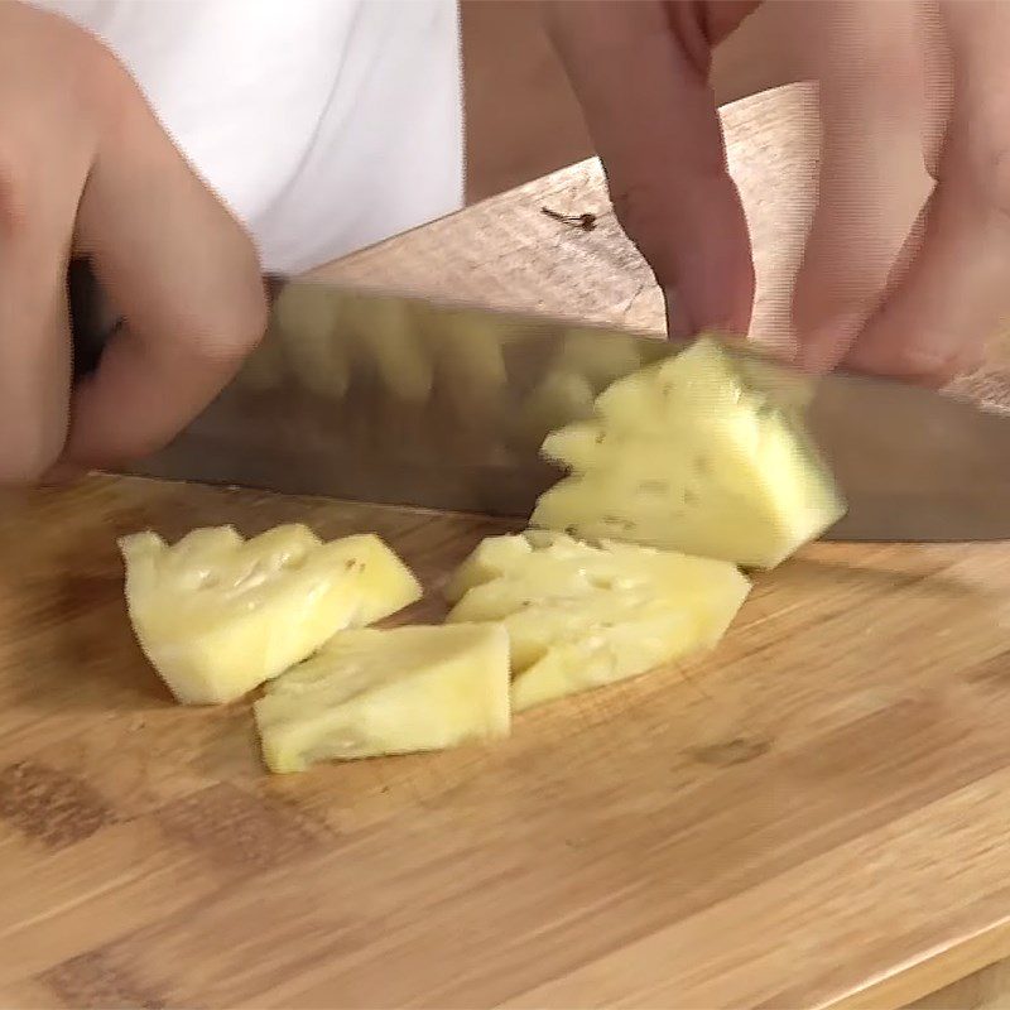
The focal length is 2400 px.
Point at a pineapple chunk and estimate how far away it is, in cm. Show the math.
Location: (692, 465)
Endpoints: (543, 450), (833, 482)
Size in the image = √((833 - 543)² + (482 - 450)²) = 292 px
Actual size ≈ 5.5 cm
Depth = focal length × actual size / size in the image = 2400 × 5.5 / 292 = 45.2 cm
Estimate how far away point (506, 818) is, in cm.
40.5
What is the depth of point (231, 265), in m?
0.44
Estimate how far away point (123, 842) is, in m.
0.41
